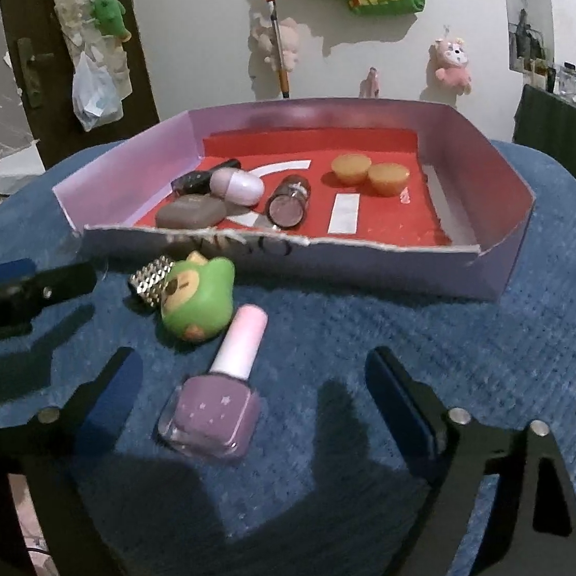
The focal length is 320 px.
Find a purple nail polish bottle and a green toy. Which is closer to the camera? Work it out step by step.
Purple nail polish bottle: at (209, 417), depth ≈ 11.2 cm
Green toy: at (197, 296), depth ≈ 15.0 cm
Depths: 11.2 < 15.0
Closer to the camera: purple nail polish bottle
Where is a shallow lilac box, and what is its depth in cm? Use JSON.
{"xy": [482, 202], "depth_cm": 17.3}
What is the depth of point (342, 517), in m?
0.086
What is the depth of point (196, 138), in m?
0.382
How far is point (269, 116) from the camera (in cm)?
33.8
